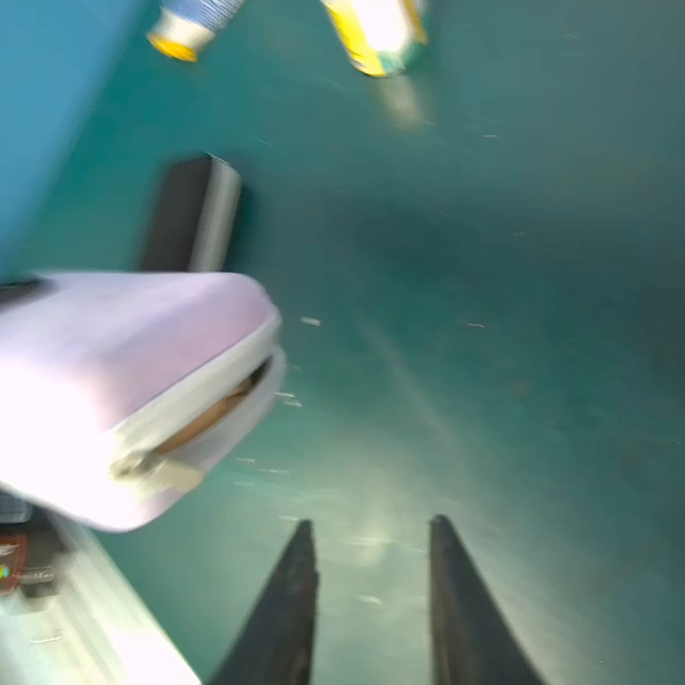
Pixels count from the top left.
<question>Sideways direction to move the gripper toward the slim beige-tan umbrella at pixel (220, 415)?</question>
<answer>left</answer>
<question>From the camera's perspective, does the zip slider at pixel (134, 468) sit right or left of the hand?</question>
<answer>left</answer>
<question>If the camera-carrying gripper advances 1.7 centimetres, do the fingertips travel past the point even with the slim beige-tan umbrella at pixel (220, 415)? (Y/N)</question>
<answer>N</answer>
